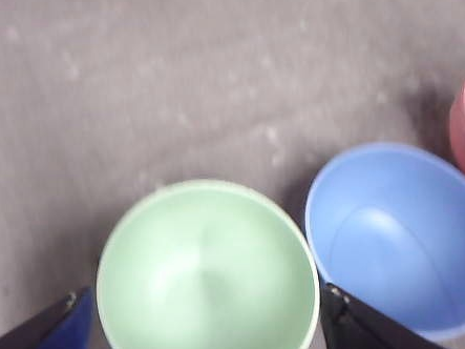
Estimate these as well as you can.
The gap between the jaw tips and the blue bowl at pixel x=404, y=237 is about 33.9 centimetres.
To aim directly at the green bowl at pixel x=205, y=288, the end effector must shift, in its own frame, down.
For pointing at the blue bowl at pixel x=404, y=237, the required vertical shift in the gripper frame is down.
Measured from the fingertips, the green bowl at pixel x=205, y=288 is 27.3 centimetres away.
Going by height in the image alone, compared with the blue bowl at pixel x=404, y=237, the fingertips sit lower.
